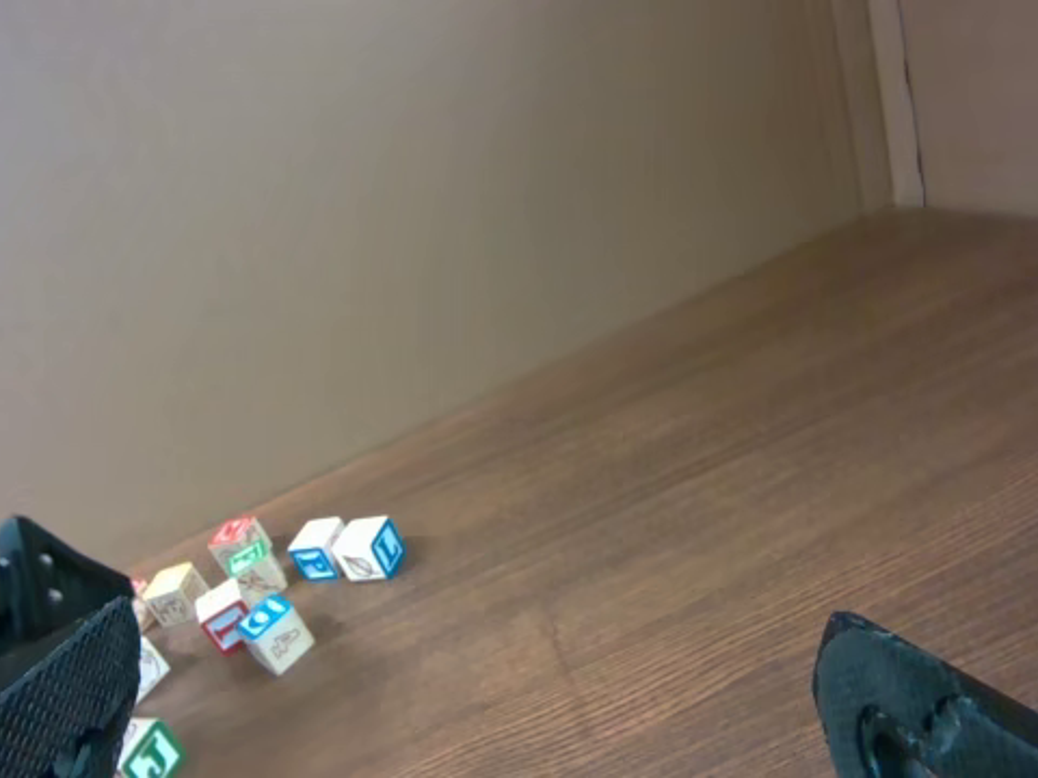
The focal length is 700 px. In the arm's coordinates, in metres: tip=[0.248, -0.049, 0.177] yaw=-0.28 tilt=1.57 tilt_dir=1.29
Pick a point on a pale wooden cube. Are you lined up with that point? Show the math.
Pale wooden cube: pixel (275, 634)
Where the gripper would land if it went straight down: below the picture
Gap right in the picture ~ -0.196 m
Gap up in the picture ~ 0.241 m
Picture right, in the arm's axes = (cos(yaw), sin(yaw)) = (cos(-0.28), sin(-0.28)) = (0.961, -0.276)
Picture up, in the arm's axes = (-sin(yaw), cos(yaw)) = (0.276, 0.961)
Move = gap right * picture right + gap up * picture up = -0.196 * (0.961, -0.276) + 0.241 * (0.276, 0.961) = (-0.122, 0.286) m
New position = tip + move = (0.248, -0.049) + (-0.122, 0.286) = (0.126, 0.237) m
Length of the move = sqrt((-0.122)**2 + 0.286**2) = 0.311 m
Lined up (within 0.02 m)? 0.311 >= 0.02, so no
